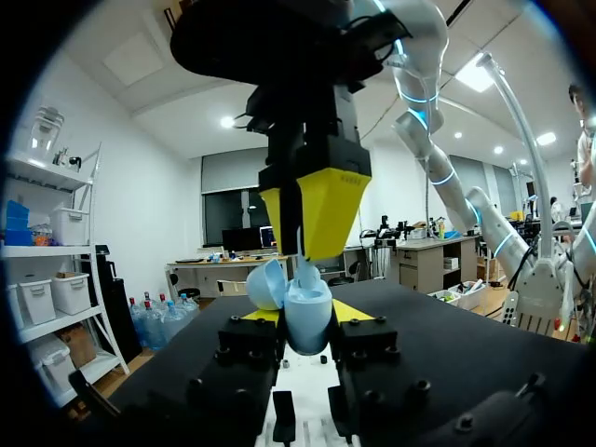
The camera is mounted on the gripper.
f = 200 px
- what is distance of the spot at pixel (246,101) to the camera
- ~1736 mm.
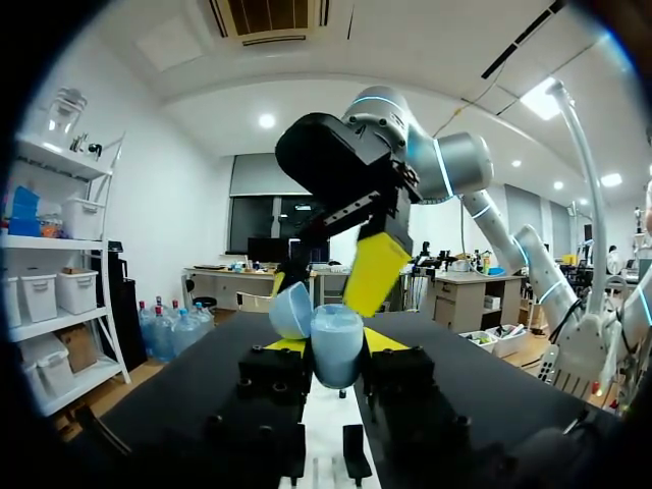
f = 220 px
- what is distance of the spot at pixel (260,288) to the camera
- ~2785 mm.
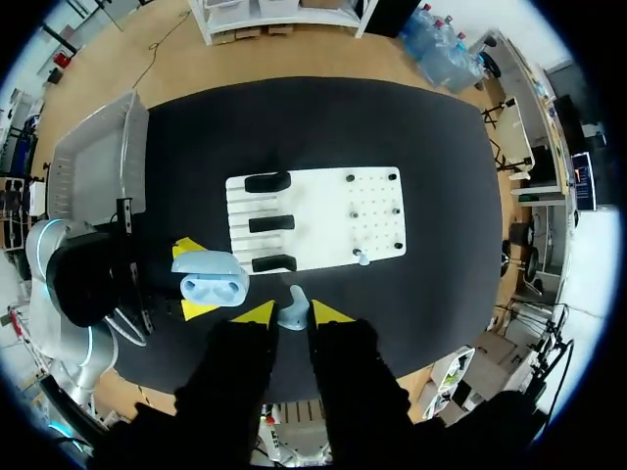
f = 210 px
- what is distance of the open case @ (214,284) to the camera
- ~129 mm.
